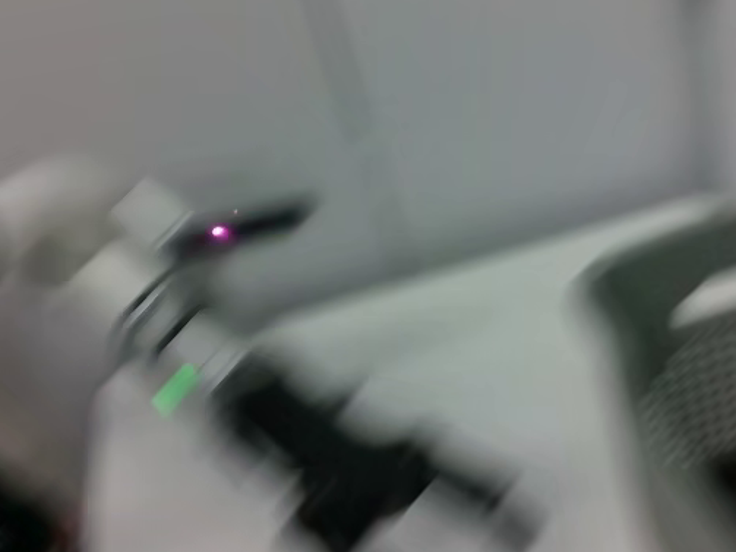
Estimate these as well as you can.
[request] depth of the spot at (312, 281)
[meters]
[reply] approx. 0.830 m
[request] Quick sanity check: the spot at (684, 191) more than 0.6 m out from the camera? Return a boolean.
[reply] true
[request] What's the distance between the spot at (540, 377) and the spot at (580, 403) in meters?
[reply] approx. 0.041 m
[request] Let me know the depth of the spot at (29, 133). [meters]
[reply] approx. 0.699 m
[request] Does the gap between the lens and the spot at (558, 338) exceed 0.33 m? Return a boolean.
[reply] true
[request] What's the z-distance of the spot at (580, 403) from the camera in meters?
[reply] approx. 0.623 m
